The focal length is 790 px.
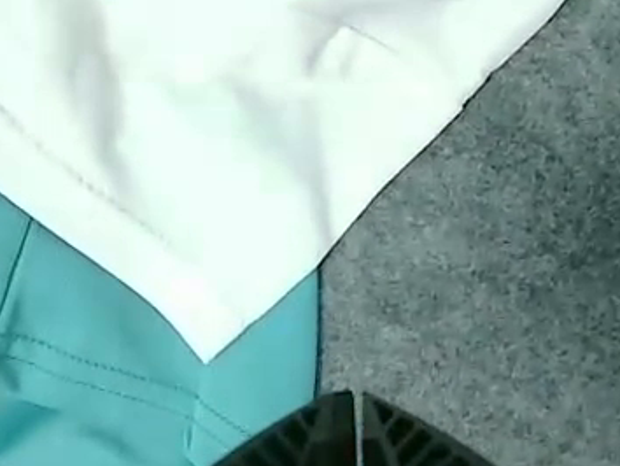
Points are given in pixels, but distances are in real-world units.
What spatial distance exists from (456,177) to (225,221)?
0.07 m

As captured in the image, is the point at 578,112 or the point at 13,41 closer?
the point at 13,41

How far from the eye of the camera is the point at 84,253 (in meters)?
0.22

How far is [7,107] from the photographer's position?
198 mm

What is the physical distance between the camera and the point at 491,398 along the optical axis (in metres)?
0.23

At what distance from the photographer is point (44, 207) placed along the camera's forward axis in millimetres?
211

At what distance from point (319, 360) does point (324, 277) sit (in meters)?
0.03

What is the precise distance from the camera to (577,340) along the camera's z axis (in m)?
0.22

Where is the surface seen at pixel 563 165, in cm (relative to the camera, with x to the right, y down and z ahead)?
(7.1, -1.9, 21.7)

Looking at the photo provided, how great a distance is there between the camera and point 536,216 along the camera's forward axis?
0.720 feet

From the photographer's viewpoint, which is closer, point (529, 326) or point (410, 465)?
point (410, 465)

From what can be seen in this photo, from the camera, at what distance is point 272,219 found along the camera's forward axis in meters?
0.22

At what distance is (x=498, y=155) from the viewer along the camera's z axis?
22.0 cm

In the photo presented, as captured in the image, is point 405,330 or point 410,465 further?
point 405,330

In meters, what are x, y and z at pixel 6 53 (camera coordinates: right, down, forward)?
(-0.069, -0.041, 0.194)

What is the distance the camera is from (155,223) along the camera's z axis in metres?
0.22

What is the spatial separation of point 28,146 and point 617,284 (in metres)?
0.16

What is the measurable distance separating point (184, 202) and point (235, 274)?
0.079ft

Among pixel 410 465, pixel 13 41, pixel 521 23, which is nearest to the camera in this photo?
pixel 410 465

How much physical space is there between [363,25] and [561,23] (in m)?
0.06

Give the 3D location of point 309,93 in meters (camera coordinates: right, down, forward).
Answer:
(0.000, -0.037, 0.215)

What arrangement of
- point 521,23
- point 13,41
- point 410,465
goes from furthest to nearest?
point 521,23 → point 13,41 → point 410,465
